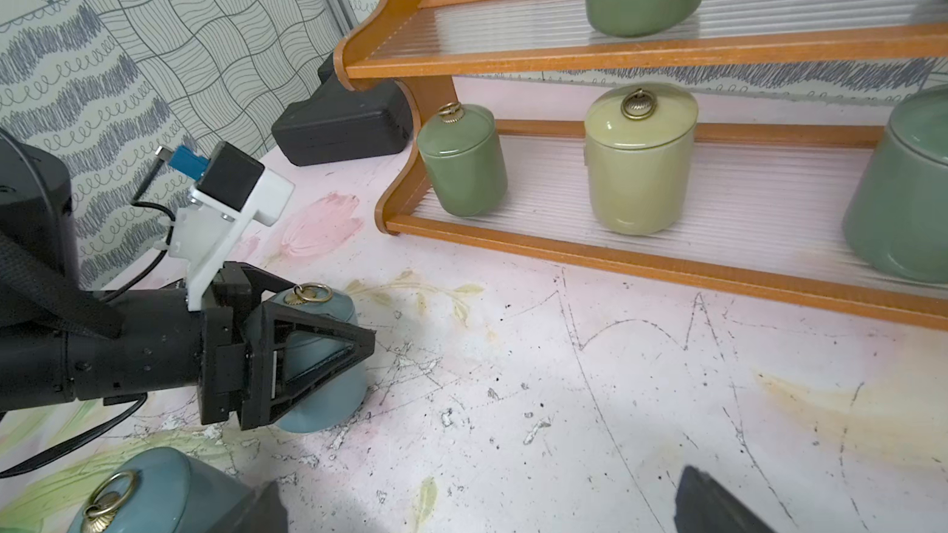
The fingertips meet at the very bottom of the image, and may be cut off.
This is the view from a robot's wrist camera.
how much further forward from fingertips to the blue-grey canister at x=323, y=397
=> 15.9 cm forward.
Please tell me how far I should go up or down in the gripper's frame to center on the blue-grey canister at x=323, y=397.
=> You'd move 12.0 cm down.
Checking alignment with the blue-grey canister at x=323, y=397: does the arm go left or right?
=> I'm going with left.
